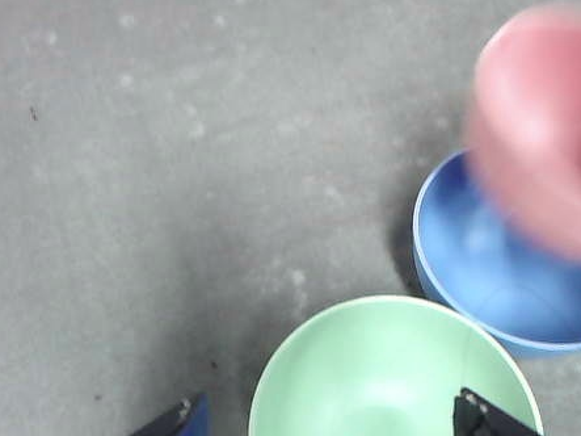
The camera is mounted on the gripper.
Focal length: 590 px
From where this photo was taken, how far away is the blue bowl near (546, 305)? I need it in cm. Reply in plain English.
=> Roughly 40.8 centimeters.
Which way is the blue bowl near (546, 305) from the fingertips, left or right, and how far? I need it in cm. Reply in plain English.
=> 14.6 centimeters right, approximately.
